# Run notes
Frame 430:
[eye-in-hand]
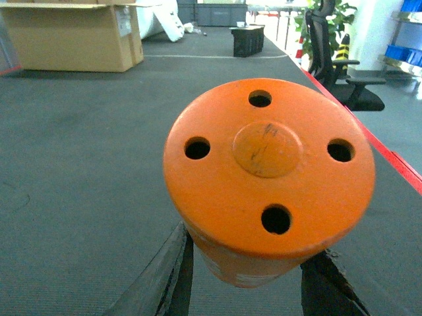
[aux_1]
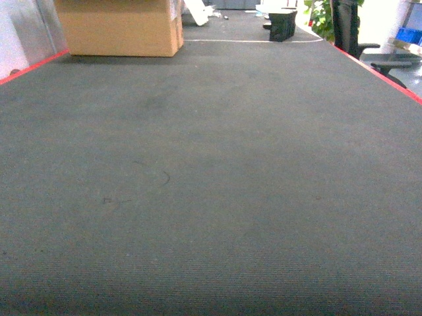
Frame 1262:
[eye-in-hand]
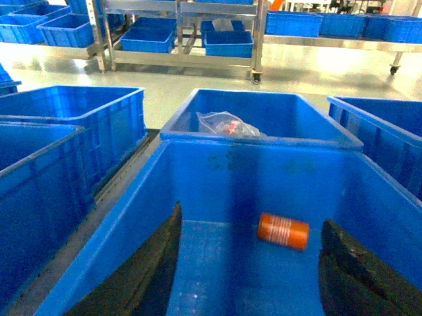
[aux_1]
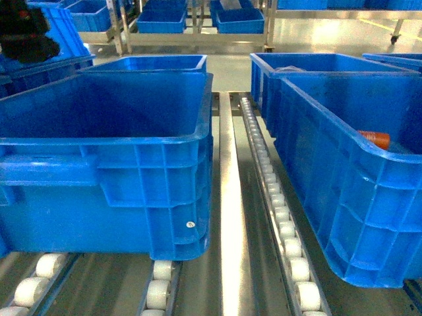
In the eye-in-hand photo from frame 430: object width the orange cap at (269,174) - 50 millimeters
